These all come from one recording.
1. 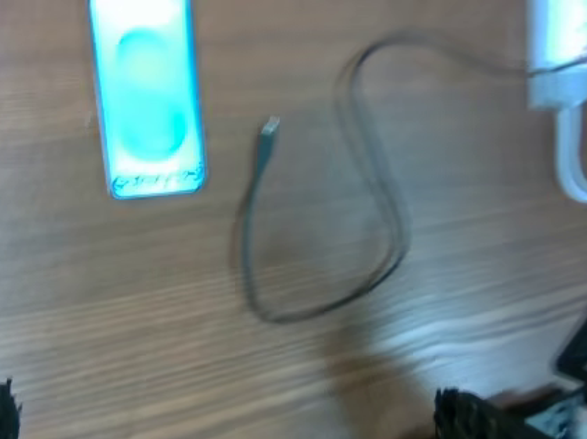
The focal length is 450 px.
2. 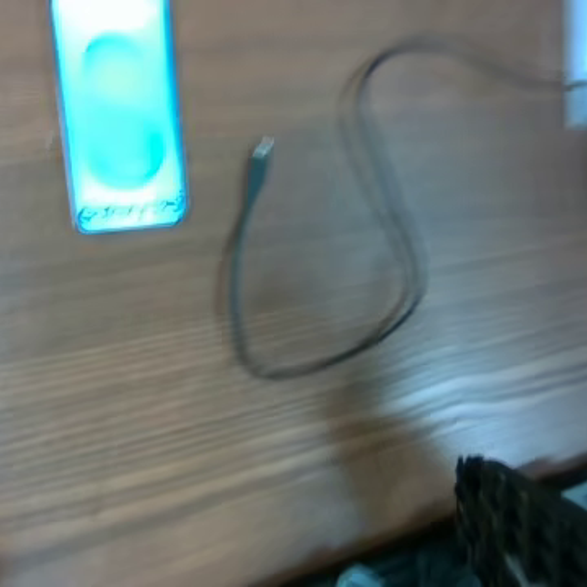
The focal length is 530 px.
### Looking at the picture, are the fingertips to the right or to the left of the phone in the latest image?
right

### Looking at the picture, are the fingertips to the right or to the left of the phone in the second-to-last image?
right

